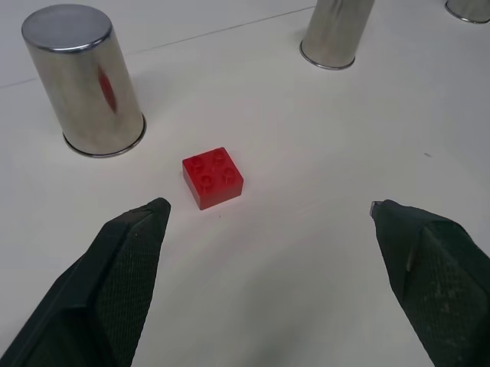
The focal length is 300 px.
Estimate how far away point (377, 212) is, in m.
0.10
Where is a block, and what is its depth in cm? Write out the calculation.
Position in the image: (213, 178)
Edge pixels: (203, 153), (222, 201)
Size in pixels = sqrt((222 - 203)^2 + (201 - 153)^2) = 52 px
Physical size: about 3.5 cm
Distance = focal length * physical size / size in pixels = 300 * 3.5 / 52 = 20.2 cm
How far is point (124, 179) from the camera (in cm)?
20.6
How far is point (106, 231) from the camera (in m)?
0.07
